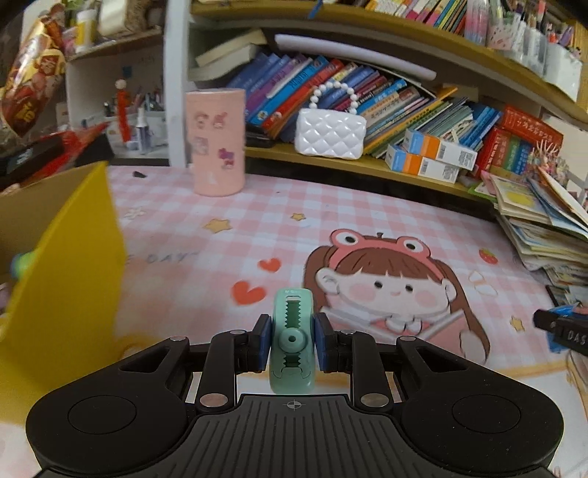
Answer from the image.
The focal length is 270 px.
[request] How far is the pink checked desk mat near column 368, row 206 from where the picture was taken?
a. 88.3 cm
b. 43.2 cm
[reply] b. 43.2 cm
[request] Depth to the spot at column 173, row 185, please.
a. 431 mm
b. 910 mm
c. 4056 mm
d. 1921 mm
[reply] a. 431 mm
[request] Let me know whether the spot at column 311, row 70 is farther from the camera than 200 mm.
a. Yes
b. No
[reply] a. Yes
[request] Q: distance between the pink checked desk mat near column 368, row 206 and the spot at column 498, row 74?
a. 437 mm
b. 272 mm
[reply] a. 437 mm
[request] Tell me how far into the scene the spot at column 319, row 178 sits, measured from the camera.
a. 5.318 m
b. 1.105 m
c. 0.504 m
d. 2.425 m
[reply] c. 0.504 m
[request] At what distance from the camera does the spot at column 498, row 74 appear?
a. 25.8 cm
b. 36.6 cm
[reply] b. 36.6 cm
